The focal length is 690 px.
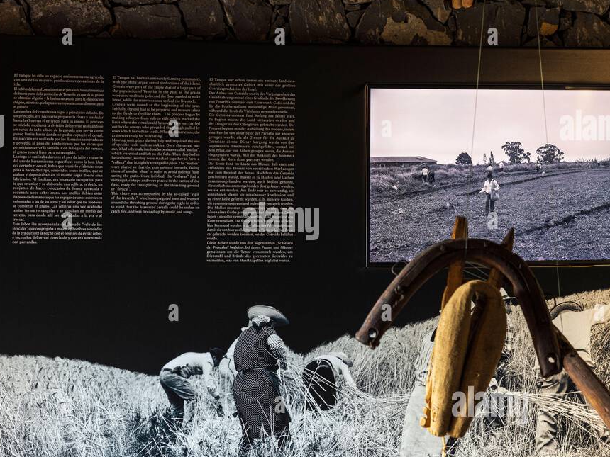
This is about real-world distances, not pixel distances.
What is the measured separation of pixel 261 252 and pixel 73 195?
41.1 inches

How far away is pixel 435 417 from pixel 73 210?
9.27ft

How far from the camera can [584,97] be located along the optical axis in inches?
156

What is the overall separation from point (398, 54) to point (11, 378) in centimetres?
272

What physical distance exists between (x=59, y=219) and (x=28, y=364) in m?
0.78

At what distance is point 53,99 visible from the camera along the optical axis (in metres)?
3.63

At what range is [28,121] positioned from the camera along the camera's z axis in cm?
362

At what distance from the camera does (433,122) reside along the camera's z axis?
3877 millimetres

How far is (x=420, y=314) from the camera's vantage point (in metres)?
3.87

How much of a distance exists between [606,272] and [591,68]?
115 cm

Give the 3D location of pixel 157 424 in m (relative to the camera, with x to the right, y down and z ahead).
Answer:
(-0.79, 1.05, 3.63)

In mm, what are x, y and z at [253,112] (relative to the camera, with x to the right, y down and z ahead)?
(-281, -631, 3771)

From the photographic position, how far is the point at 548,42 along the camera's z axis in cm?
400

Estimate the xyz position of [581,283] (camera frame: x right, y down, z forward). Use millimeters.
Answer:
(1559, 314, 3937)

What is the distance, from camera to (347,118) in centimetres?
383

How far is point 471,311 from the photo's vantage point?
1281 mm

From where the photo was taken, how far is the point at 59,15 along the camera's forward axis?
12.1ft

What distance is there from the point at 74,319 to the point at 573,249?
2.78m
